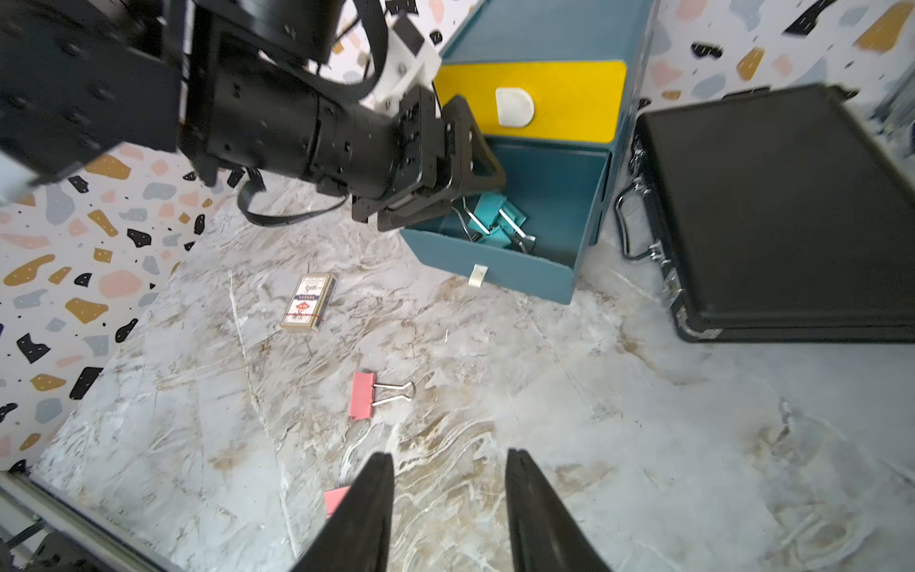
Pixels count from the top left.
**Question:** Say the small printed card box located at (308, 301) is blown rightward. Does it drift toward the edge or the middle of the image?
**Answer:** the middle

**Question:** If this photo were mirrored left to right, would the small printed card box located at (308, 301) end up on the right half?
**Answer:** yes

